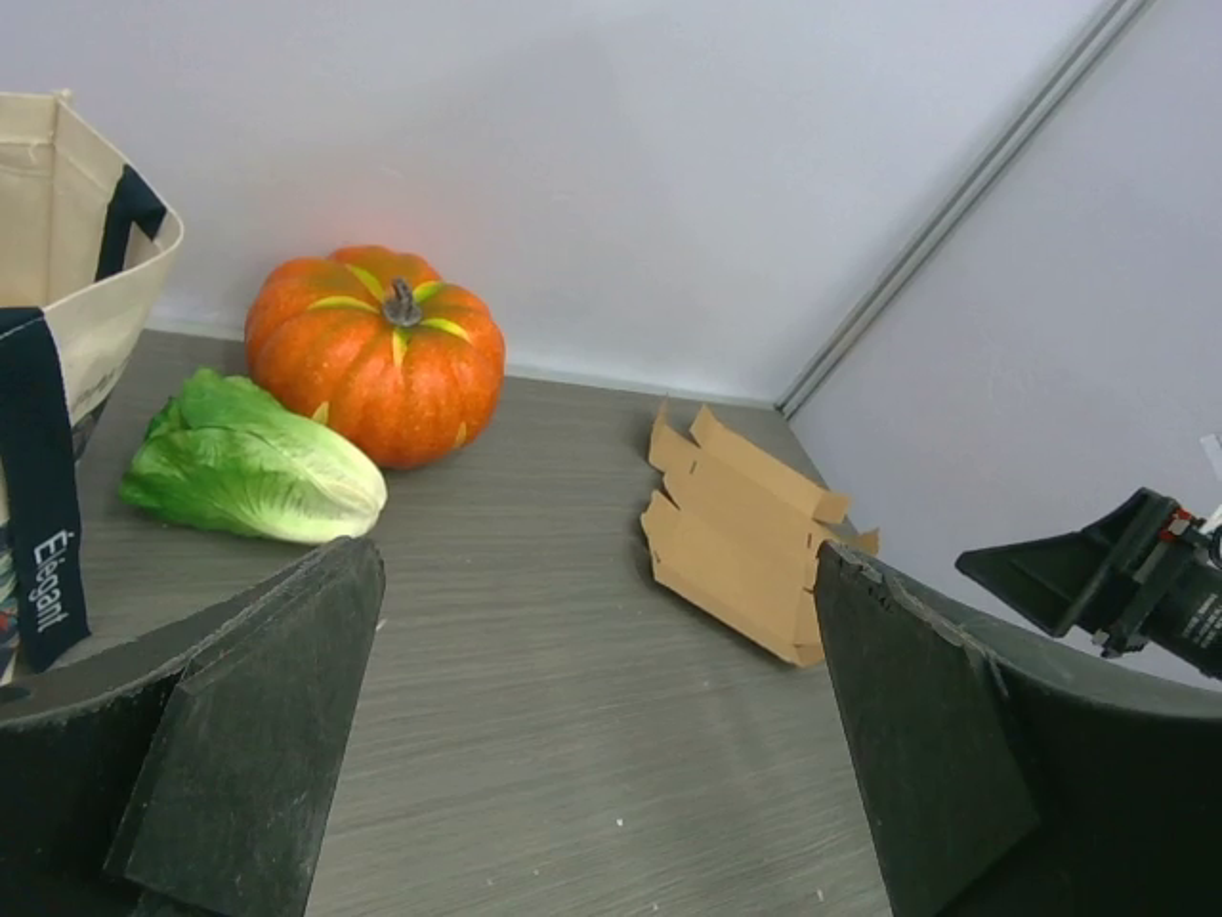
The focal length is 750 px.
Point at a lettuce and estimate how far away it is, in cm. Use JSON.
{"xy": [226, 459], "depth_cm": 51.1}
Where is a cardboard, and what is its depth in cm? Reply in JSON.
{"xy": [736, 524], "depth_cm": 89.2}
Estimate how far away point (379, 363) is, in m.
0.609
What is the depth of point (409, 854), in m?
0.486
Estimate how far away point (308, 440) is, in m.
0.563
